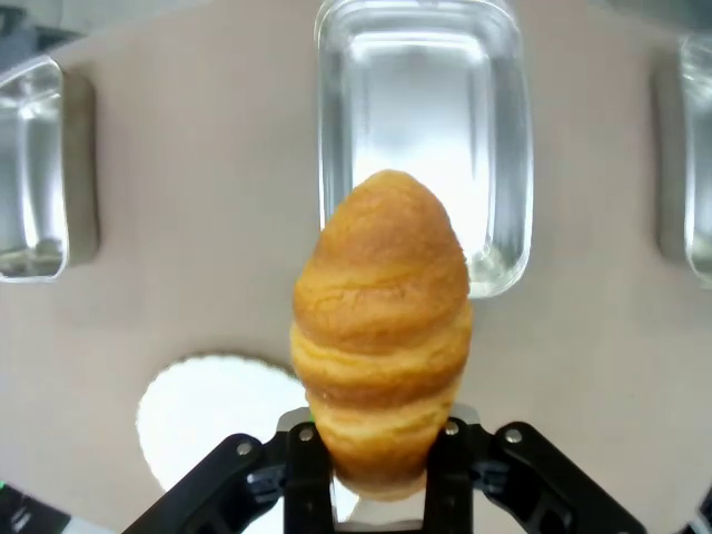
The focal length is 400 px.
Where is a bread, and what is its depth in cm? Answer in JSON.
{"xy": [381, 300], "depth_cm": 8.7}
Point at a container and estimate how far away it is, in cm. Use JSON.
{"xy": [417, 99], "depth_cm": 26.6}
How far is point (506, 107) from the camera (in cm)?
23.8
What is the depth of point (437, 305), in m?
0.091
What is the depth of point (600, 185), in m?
0.268
